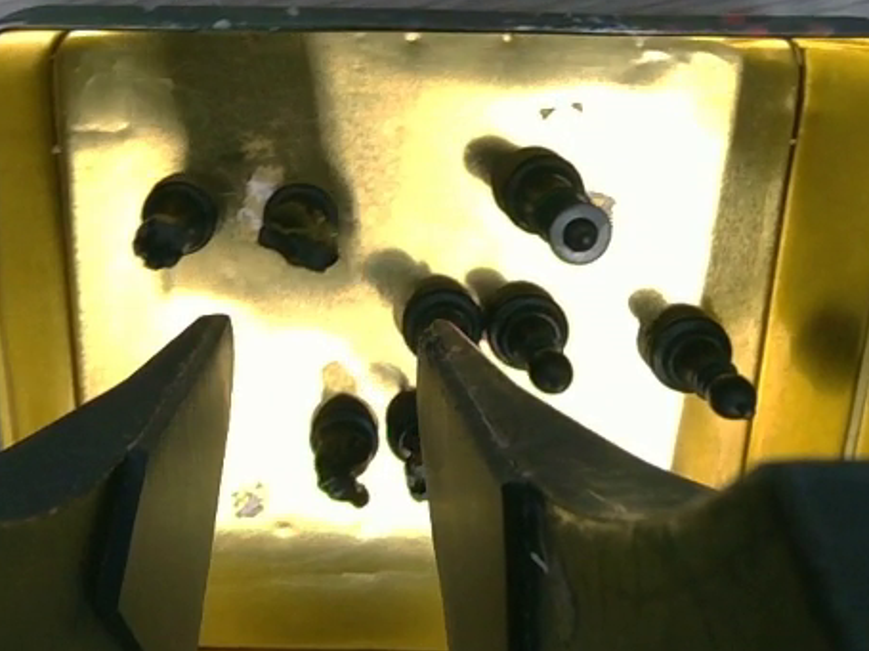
Left or right: where is the shiny gold rectangular tin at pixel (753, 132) relative to the jaws?
right
By how much, and which way, is the black pawn at pixel (686, 346) off to the side of the gripper in centimetres? Leave out the unit. Use signs: + is right.
8.4
If the gripper moves 3.3 cm in the direction it points, is it still short of the black pawn at pixel (686, 346), or not? Write 1 for yes and 0 for no.
0
Along the approach vector, what's the offset from the TCP to the shiny gold rectangular tin in centimetres? Leave out the unit.
5.6
